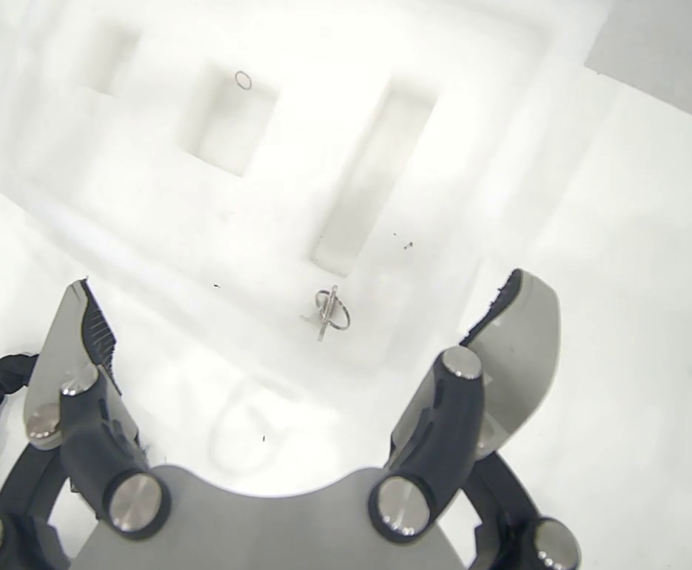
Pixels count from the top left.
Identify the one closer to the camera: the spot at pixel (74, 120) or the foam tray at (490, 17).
foam tray at (490, 17)
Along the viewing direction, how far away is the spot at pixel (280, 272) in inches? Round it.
7
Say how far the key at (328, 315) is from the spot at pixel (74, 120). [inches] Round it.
7
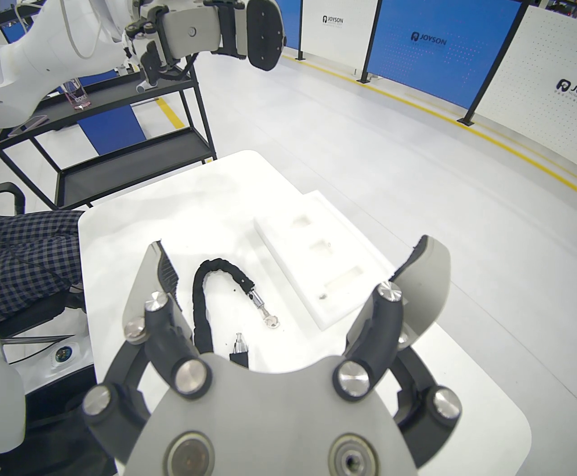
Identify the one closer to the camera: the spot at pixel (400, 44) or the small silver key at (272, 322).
small silver key at (272, 322)
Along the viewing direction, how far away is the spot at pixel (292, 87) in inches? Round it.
106
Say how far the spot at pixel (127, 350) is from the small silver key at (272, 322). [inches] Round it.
15
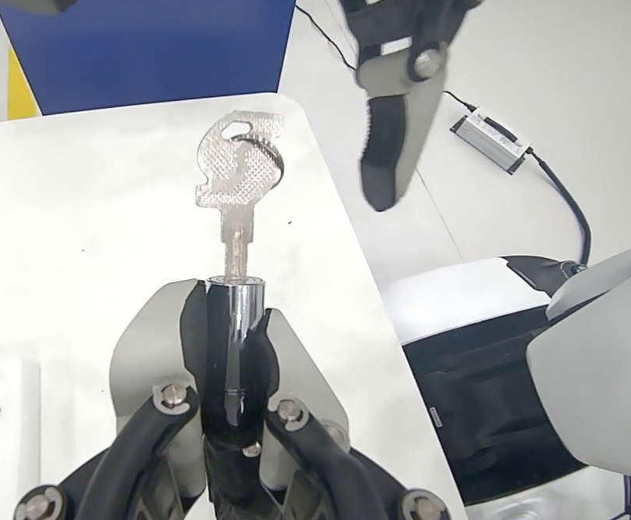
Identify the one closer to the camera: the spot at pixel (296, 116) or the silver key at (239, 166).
silver key at (239, 166)
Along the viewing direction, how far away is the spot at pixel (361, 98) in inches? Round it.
65
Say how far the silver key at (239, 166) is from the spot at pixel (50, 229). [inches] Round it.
16
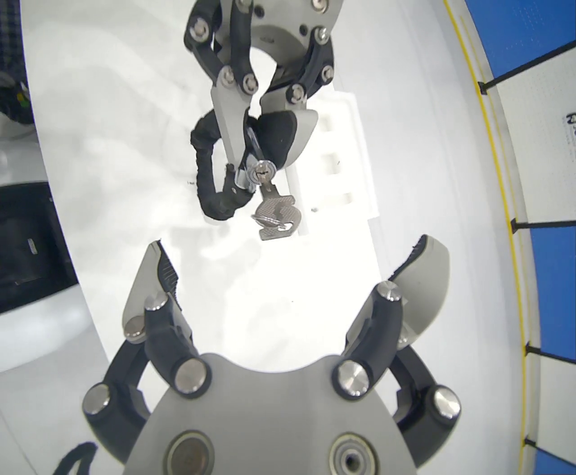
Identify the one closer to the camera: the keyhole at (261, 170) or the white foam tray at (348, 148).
keyhole
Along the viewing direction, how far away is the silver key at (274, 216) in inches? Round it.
4
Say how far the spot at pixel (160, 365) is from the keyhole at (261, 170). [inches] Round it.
4
